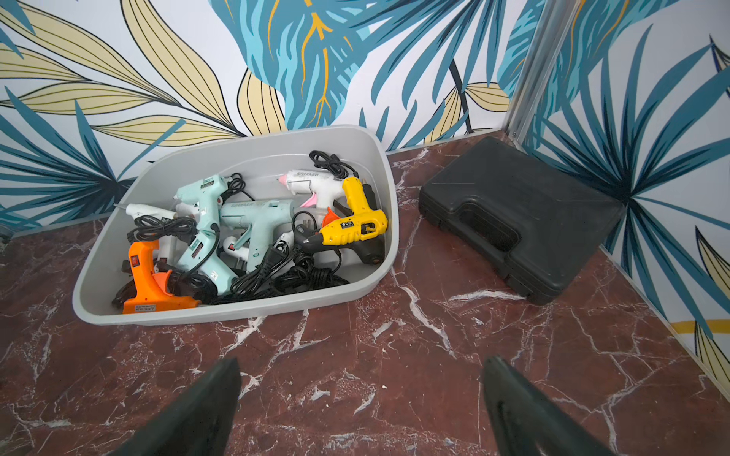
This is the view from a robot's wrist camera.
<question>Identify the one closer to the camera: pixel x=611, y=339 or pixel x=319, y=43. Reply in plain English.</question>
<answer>Looking at pixel x=611, y=339 and pixel x=319, y=43, the camera sits closer to pixel x=611, y=339.</answer>
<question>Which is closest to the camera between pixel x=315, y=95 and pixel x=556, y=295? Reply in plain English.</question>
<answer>Between pixel x=315, y=95 and pixel x=556, y=295, the one closer to the camera is pixel x=556, y=295.</answer>
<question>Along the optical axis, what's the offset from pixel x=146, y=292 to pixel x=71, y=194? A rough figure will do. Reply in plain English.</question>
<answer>The difference in camera distance, pixel x=71, y=194 minus pixel x=146, y=292, is 7 in.</answer>
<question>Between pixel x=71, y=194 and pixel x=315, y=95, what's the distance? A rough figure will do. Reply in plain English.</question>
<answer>Measured point to point, pixel x=71, y=194 and pixel x=315, y=95 are 22 in apart.</answer>
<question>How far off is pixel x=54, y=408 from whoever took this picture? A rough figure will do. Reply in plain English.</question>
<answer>From where the picture was taken, pixel x=54, y=408 is about 14 in away.</answer>
